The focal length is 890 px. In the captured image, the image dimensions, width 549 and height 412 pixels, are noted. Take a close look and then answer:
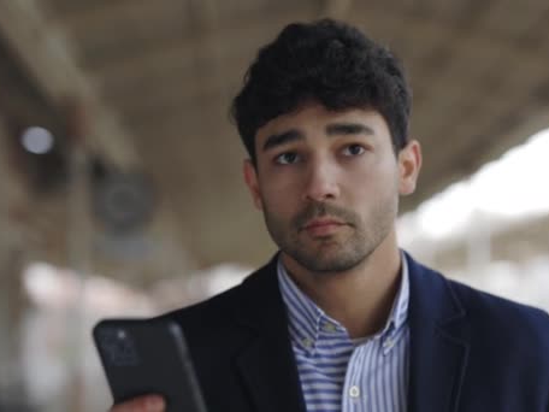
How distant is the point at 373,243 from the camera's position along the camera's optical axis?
144 centimetres

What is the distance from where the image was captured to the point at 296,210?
143 cm

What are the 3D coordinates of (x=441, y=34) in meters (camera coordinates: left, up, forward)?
(-1.43, 1.47, 7.58)

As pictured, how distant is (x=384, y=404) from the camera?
143cm

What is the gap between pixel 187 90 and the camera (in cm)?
940

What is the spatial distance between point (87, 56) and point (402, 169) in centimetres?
622

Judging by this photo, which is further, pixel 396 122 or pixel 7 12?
pixel 7 12

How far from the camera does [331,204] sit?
1.41 m

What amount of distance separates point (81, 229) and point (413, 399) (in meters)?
7.86

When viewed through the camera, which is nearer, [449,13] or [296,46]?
[296,46]

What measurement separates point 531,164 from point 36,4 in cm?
372

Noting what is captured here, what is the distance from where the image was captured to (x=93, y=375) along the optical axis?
20.7m

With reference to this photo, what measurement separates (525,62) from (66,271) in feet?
36.6

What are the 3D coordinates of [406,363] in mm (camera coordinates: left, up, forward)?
(-219, -261, 1470)

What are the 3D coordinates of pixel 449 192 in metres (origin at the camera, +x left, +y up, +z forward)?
(-2.07, 0.16, 10.44)

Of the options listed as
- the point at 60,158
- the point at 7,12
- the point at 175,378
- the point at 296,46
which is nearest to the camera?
the point at 175,378

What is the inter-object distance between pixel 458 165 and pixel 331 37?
863cm

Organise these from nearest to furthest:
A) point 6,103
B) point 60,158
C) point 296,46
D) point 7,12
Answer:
point 296,46, point 7,12, point 6,103, point 60,158

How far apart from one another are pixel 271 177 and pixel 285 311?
0.24 metres

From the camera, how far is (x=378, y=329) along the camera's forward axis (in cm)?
152

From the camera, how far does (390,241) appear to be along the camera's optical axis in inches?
60.0

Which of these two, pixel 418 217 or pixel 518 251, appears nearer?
pixel 518 251

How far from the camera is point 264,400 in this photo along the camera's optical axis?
1405 millimetres
